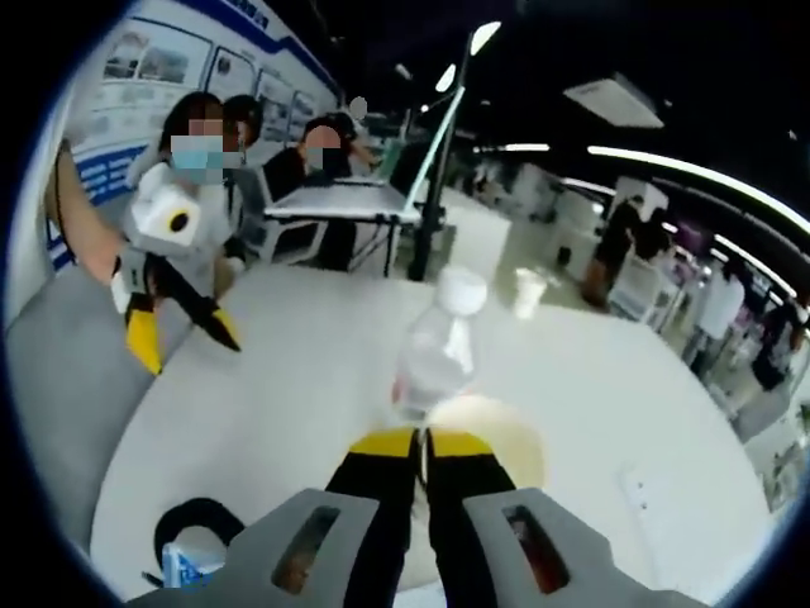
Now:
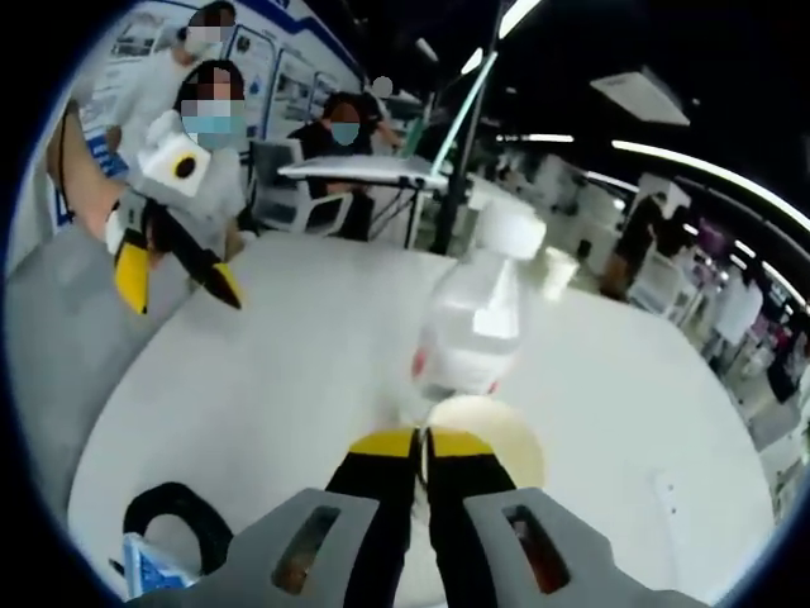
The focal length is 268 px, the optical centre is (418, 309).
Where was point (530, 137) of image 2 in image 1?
[507, 147]
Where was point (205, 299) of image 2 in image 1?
[205, 339]
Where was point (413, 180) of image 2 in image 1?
[388, 217]
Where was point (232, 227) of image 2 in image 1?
[219, 255]
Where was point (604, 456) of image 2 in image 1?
[572, 460]
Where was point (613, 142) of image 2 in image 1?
[588, 148]
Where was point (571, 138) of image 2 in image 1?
[547, 147]
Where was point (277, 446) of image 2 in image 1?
[285, 465]
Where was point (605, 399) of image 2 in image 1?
[574, 408]
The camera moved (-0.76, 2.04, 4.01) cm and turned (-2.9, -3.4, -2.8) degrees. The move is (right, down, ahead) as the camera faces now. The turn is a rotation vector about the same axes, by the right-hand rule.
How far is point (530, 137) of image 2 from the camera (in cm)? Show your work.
Match in image 1: (507, 147)
Lens distortion: too large to triangulate
Estimated depth: about 348.0 cm
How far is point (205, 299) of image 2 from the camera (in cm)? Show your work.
Match in image 1: (205, 339)
Lens distortion: too large to triangulate
Estimated depth: about 26.6 cm
